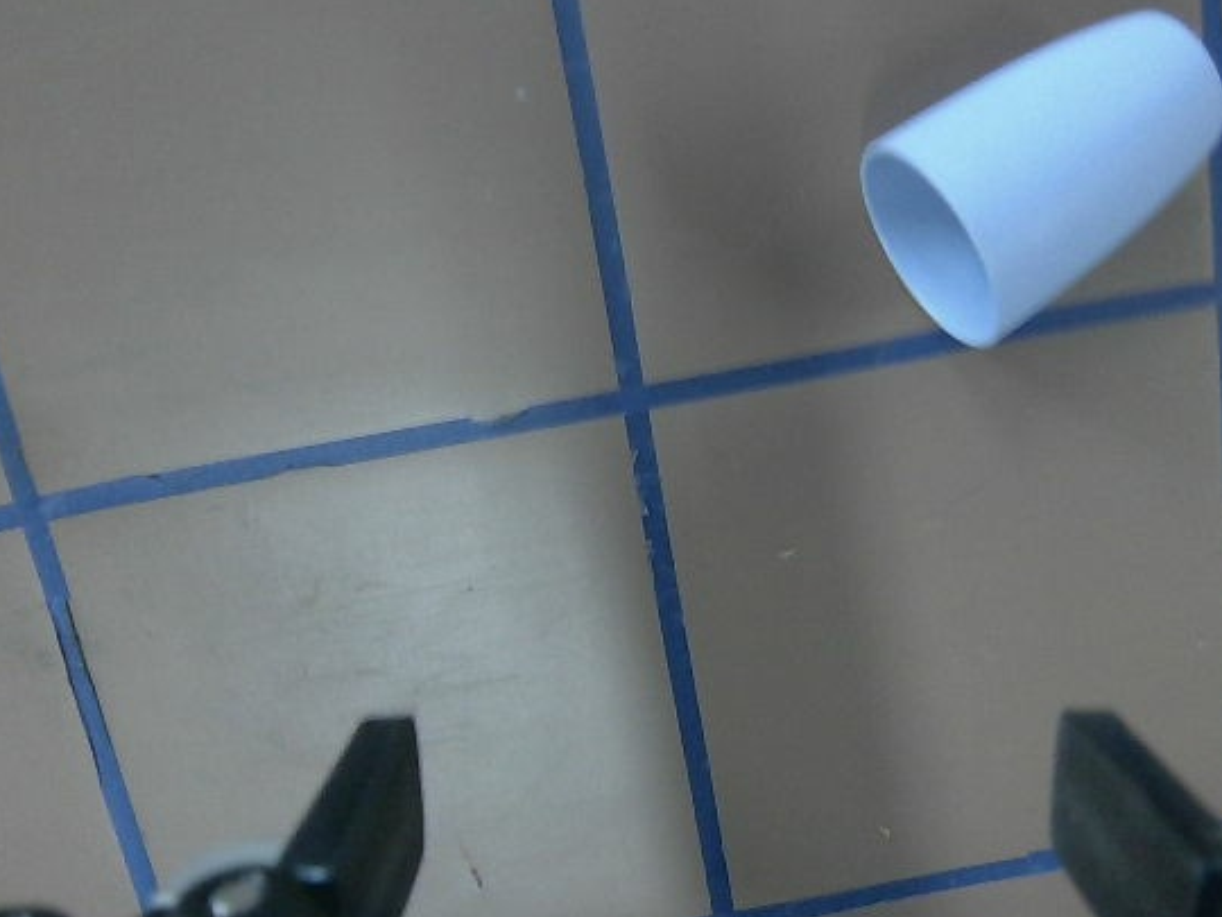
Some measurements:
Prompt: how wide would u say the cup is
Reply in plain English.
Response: To fit around the cup, the fingers should spread 7 centimetres.

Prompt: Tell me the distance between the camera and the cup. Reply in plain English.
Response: In camera coordinates, the cup has a depth of 33 centimetres.

